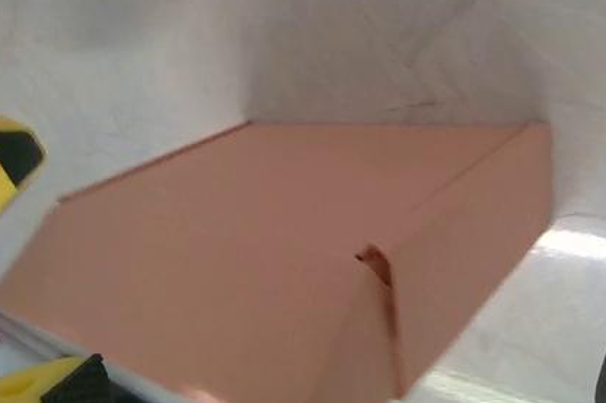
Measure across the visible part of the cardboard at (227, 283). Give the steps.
Actual span ≈ 16.6 cm
Endpoints: (0, 283), (498, 283)
Apparent span = 498 - 0 = 498 px
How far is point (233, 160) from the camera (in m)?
0.224
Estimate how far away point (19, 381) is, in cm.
8.0
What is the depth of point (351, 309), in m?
0.121
